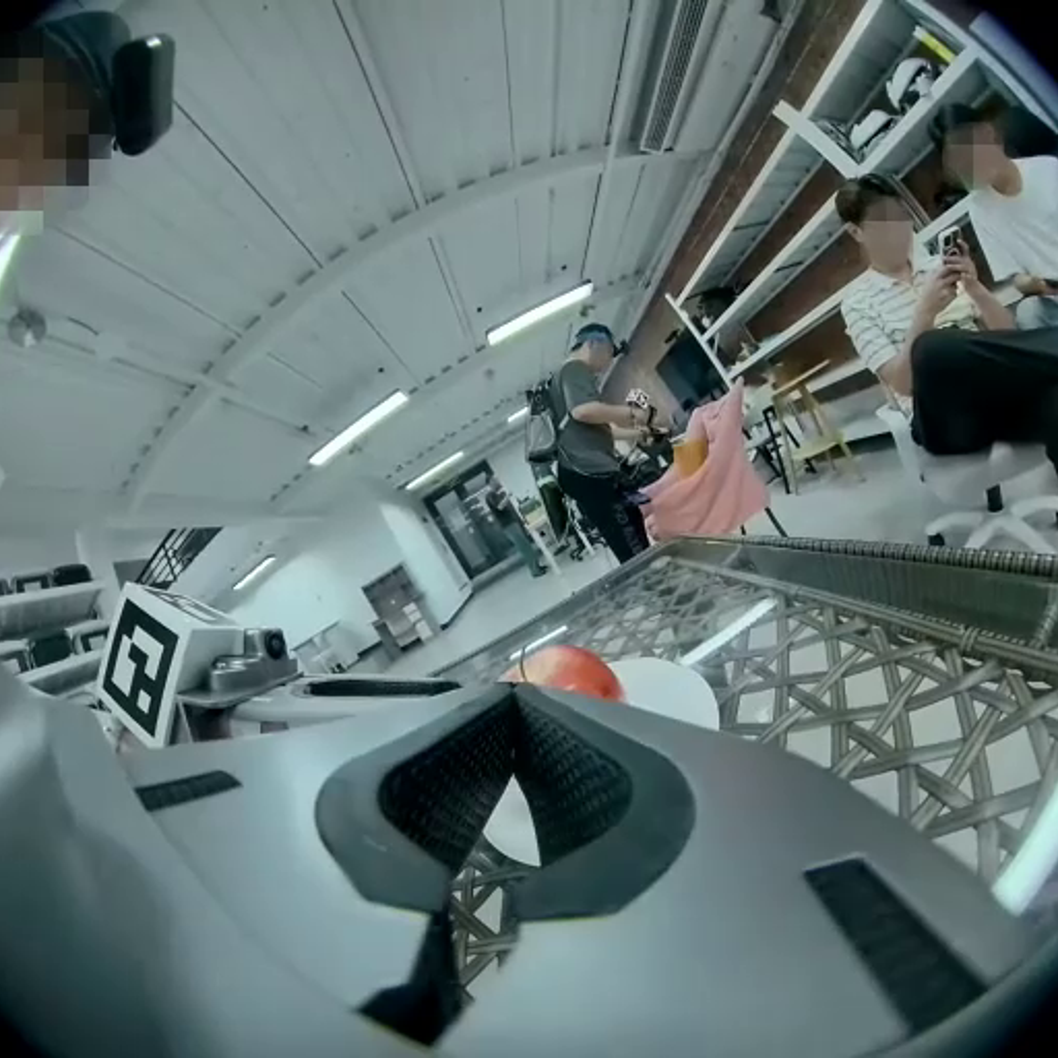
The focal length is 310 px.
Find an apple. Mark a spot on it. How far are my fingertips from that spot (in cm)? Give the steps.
Where the fingertips would meet: at (493, 677), depth ~ 10.7 cm
Apple: at (567, 668), depth ~ 14.8 cm
Ahead = object depth - fingertip depth = 14.8 - 10.7 = 4.1 cm
Right of the fingertips ~ 3.4 cm
Down from the fingertips ~ 1.6 cm
Straight-line distance = sqrt(ahead**2 + right**2 + down**2) = sqrt(4.1**2 + 3.4**2 + 1.6**2) = 5.6 cm
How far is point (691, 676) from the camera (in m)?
0.164
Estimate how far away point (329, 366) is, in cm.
239.0
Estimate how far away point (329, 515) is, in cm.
451.1
